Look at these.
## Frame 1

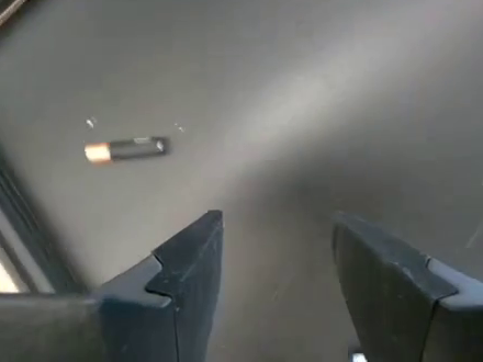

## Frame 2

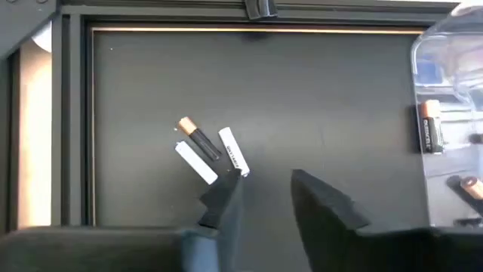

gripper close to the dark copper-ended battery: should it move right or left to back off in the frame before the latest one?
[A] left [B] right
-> B
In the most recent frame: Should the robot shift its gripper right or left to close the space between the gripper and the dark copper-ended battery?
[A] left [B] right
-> B
